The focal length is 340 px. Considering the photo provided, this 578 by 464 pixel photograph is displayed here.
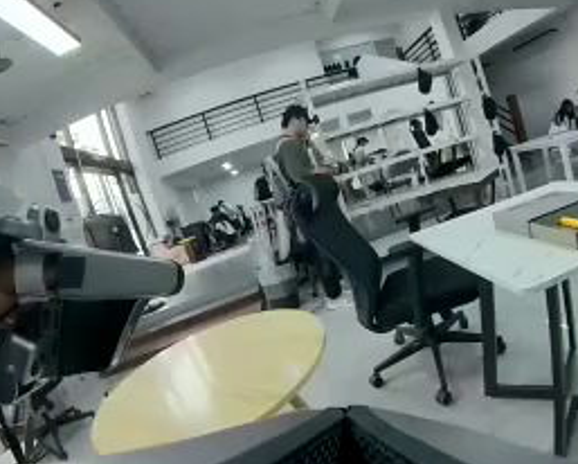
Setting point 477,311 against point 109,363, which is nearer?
point 109,363

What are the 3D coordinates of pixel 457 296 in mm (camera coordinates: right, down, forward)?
(656, 253, 1207)

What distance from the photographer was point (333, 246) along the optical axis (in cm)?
142.2

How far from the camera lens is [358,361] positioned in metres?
1.843

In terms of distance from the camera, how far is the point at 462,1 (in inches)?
138.30

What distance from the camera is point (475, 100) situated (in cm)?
351.1

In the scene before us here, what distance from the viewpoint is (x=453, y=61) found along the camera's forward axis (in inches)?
128.52

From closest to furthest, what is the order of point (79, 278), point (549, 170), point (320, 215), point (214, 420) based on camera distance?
point (79, 278), point (214, 420), point (320, 215), point (549, 170)

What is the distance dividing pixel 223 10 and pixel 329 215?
266.6 centimetres

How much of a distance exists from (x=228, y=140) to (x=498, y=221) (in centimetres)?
535.8

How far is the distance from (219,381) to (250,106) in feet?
18.420

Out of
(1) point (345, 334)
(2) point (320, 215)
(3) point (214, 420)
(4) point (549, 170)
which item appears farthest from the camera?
(4) point (549, 170)

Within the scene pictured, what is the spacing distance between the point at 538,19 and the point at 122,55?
5912 millimetres

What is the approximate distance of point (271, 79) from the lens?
5715 mm

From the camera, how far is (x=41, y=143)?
4149mm

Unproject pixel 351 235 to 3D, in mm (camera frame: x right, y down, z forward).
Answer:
(306, 15, 1639)

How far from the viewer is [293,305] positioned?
125.86 inches

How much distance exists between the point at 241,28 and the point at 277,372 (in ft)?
12.498

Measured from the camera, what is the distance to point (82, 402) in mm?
2725

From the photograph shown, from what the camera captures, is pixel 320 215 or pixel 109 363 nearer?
pixel 109 363

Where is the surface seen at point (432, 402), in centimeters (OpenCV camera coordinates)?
(59.8, 73.6, 126.8)

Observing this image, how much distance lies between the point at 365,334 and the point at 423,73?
2.588 m

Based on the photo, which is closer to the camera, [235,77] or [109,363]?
[109,363]
